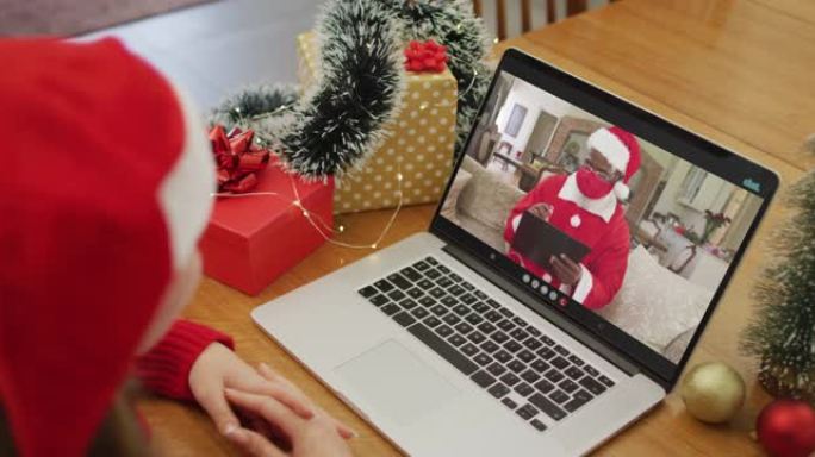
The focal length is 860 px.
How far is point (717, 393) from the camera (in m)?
0.785
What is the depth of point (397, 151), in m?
1.031
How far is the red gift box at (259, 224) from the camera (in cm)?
92.5
